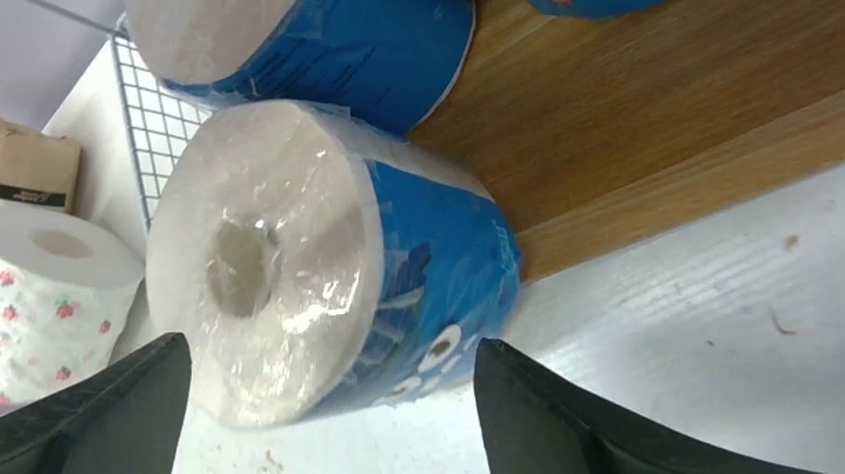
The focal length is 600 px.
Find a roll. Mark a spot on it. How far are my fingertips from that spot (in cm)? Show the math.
Where the fingertips would meet: pixel (330, 348), depth ~ 14.9 cm
Roll: pixel (337, 255), depth ~ 17.1 cm
Forward = object depth - fingertip depth = 17.1 - 14.9 = 2.2 cm
Right of the fingertips ~ 0.1 cm
Down from the fingertips ~ -2.4 cm
Total distance = sqrt(forward**2 + right**2 + down**2) = sqrt(2.2**2 + 0.1**2 + (-2.4)**2) = 3.3 cm
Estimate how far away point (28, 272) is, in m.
0.346
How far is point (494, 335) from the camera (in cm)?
23.9
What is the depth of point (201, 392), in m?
0.204
